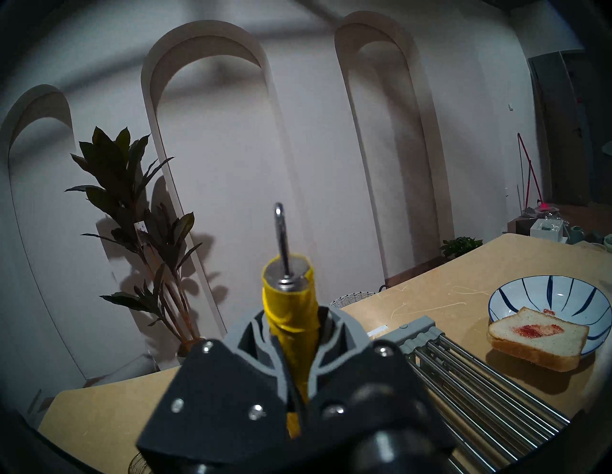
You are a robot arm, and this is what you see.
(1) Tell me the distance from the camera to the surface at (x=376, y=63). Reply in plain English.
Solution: 1.76 metres, roughly.
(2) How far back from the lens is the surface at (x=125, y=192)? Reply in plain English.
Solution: It's about 1.10 metres away.
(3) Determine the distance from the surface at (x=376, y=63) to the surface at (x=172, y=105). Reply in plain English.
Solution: They're about 1.63 metres apart.
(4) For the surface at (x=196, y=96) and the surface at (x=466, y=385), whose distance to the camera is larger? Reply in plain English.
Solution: The surface at (x=196, y=96) is more distant.
